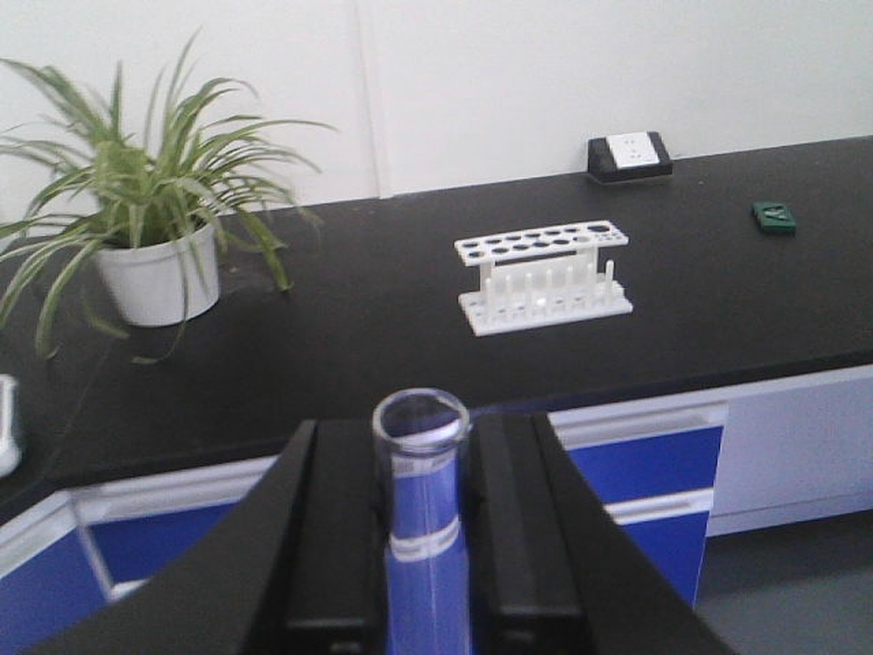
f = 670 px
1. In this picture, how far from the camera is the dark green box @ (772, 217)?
111.1 cm
